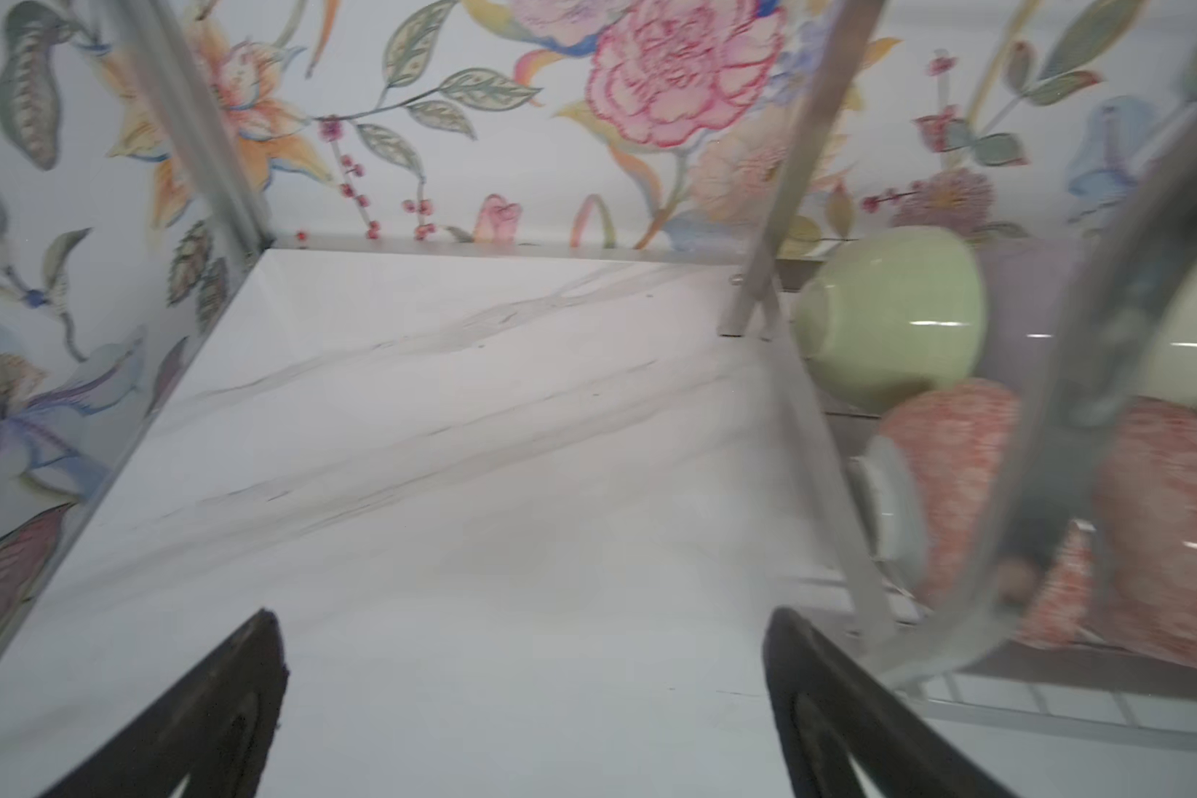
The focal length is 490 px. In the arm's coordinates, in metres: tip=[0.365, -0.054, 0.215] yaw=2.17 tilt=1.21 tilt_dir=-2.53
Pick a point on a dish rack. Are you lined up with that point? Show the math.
Dish rack: pixel (1093, 692)
Where the gripper would land if it went straight down: (529, 768)
Gap right in the picture: about 0.303 m
Gap up in the picture: about 0.027 m
Picture right, in the arm's axes = (cos(yaw), sin(yaw)) = (cos(2.17), sin(2.17)) = (-0.564, 0.826)
Picture up, in the arm's axes = (-sin(yaw), cos(yaw)) = (-0.826, -0.564)
Move = gap right * picture right + gap up * picture up = 0.303 * (-0.564, 0.826) + 0.027 * (-0.826, -0.564) = (-0.193, 0.235) m
New position = tip + move = (0.365, -0.054) + (-0.193, 0.235) = (0.172, 0.181) m
Distance to move = sqrt((-0.193)^2 + 0.235^2) = 0.304 m
Lined up (within 0.02 m)? 0.304 >= 0.02, so no
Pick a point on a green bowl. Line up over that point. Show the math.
Green bowl: pixel (889, 307)
Where the gripper would land if it went straight down: (529, 768)
Gap right in the picture: about 0.206 m
Gap up in the picture: about 0.180 m
Picture right, in the arm's axes = (cos(yaw), sin(yaw)) = (cos(2.17), sin(2.17)) = (-0.564, 0.826)
Picture up, in the arm's axes = (-sin(yaw), cos(yaw)) = (-0.826, -0.564)
Move = gap right * picture right + gap up * picture up = 0.206 * (-0.564, 0.826) + 0.180 * (-0.826, -0.564) = (-0.265, 0.069) m
New position = tip + move = (0.365, -0.054) + (-0.265, 0.069) = (0.100, 0.015) m
Distance to move = sqrt((-0.265)^2 + 0.069^2) = 0.274 m
Already lined up (within 0.02 m)? 0.274 >= 0.02, so no
